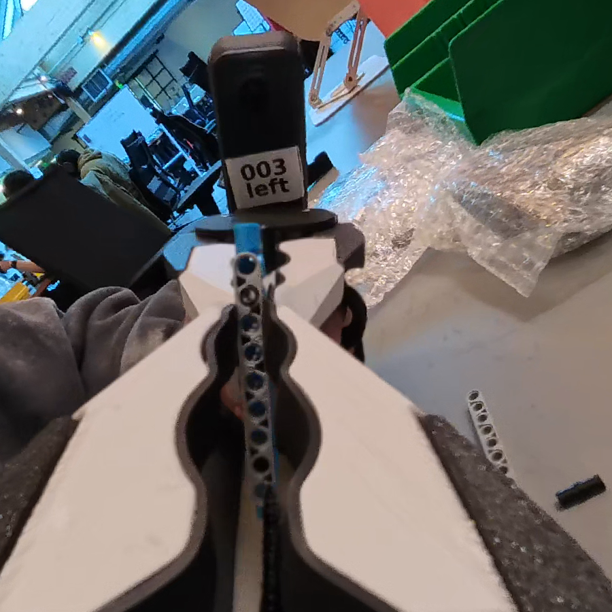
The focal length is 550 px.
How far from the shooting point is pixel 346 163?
75.0 cm

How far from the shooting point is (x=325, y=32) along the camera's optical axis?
1185 mm

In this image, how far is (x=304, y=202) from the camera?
12.32 inches

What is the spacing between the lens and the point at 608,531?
187 mm

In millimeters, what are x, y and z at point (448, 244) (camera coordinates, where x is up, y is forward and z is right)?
(36, 367, 87)

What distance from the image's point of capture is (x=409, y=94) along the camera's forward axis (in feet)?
1.510

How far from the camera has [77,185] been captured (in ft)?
4.684

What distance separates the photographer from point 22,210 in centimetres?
123.1

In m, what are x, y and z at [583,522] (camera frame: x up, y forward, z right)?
(-0.077, 0.194, 0.095)

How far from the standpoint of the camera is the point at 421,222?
0.393 m

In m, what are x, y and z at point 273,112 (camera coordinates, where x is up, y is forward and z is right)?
(0.092, 0.279, -0.019)

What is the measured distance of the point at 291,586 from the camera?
0.072m
